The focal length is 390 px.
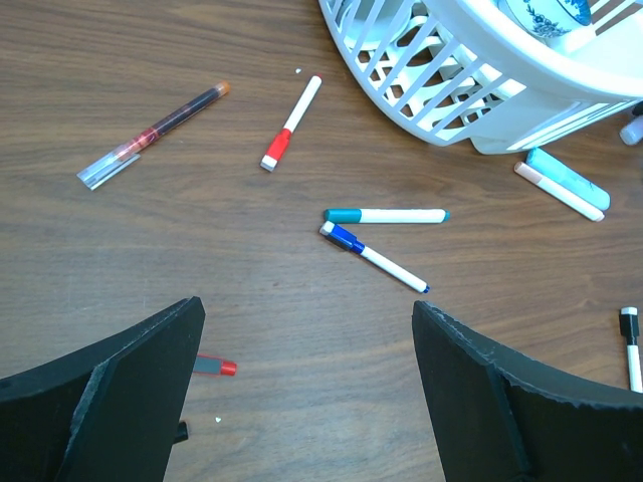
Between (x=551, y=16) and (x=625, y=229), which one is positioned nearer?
(x=551, y=16)

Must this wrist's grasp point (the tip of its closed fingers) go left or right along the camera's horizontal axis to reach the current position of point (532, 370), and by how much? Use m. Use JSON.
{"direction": "right", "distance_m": 0.051}

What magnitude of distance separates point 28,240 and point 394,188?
29.5 centimetres

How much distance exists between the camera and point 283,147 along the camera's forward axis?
334 millimetres

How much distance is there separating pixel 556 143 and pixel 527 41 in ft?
0.888

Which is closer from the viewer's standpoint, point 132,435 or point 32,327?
point 132,435

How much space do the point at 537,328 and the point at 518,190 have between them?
0.486ft

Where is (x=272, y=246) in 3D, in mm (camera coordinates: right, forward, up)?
(-45, 322, -2)

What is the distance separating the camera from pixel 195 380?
280 mm

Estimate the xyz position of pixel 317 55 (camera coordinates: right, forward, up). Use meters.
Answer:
(-0.010, 0.383, 0.185)

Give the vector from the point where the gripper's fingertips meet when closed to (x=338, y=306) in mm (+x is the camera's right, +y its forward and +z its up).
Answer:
(17, 179, -28)

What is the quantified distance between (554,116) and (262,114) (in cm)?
24.7

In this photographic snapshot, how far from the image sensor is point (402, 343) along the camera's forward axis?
1.107ft

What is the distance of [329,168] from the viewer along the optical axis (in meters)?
0.356

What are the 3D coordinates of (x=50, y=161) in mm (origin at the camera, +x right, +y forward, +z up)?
(-204, 284, 61)

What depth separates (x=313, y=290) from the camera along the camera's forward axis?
1.063 ft

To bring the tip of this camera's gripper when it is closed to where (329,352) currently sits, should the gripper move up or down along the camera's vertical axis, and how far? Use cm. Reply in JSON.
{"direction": "down", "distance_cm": 6.3}

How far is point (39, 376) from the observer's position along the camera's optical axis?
77 mm

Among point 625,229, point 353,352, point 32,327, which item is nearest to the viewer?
point 32,327

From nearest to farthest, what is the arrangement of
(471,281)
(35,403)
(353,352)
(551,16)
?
(35,403), (353,352), (471,281), (551,16)

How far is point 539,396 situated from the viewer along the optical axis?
0.063 metres

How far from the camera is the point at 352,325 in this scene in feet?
1.074

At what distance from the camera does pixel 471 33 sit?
251 millimetres

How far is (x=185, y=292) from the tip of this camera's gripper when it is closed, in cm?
17.5

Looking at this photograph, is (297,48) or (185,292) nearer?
(185,292)

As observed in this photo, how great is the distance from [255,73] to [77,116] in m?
0.150

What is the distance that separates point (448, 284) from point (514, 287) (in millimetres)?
79
